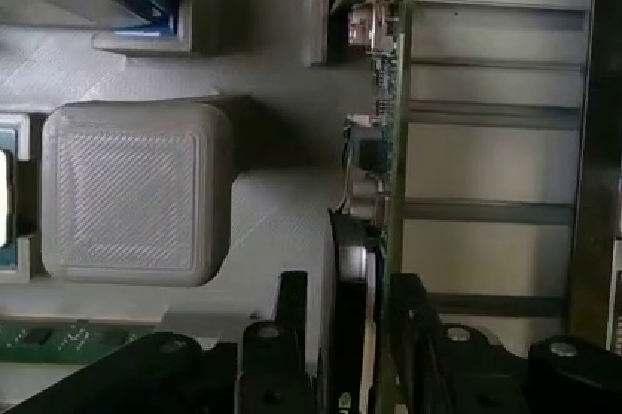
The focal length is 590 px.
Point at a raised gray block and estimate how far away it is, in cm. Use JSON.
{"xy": [133, 194], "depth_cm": 9.0}
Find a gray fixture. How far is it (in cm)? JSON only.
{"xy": [274, 58], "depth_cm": 22.8}
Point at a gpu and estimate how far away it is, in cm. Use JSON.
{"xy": [374, 149], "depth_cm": 16.0}
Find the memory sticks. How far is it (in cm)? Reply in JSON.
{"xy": [51, 340], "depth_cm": 22.2}
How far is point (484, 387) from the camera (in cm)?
8.7
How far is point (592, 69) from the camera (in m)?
0.217
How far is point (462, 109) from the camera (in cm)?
23.8
